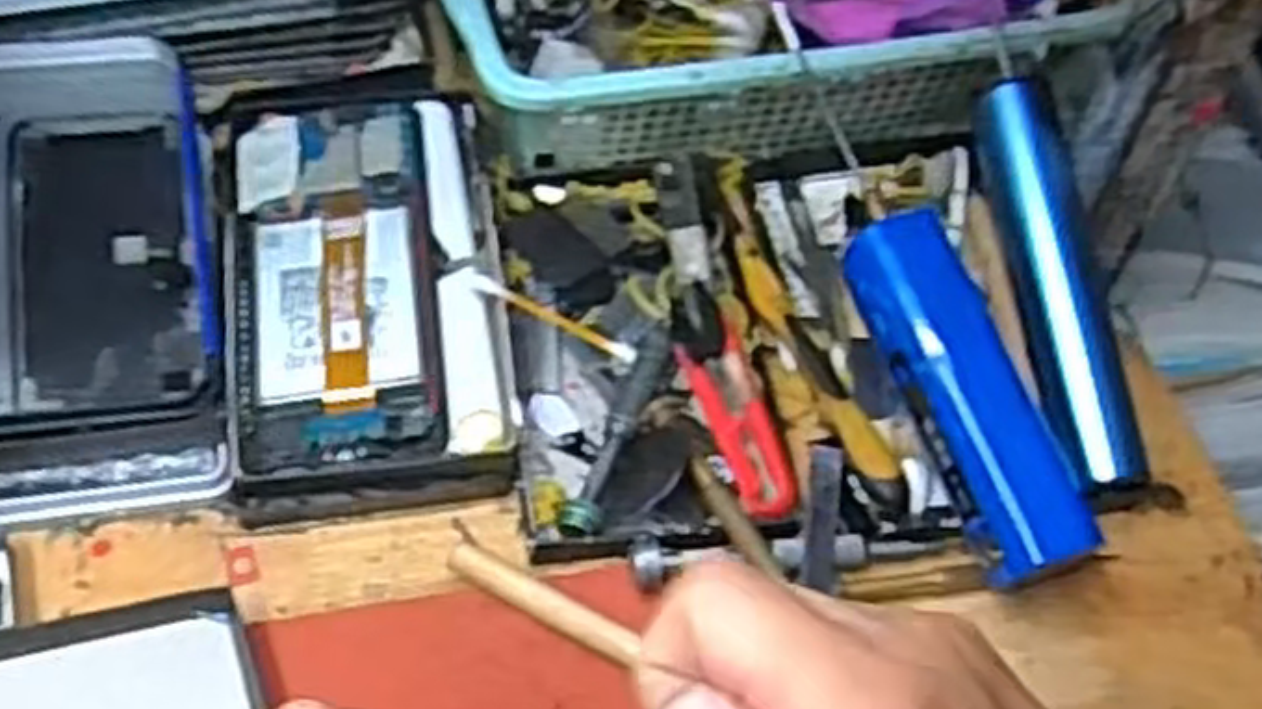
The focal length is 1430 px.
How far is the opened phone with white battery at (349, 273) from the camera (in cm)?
53.5
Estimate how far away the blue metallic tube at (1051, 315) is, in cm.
52.7
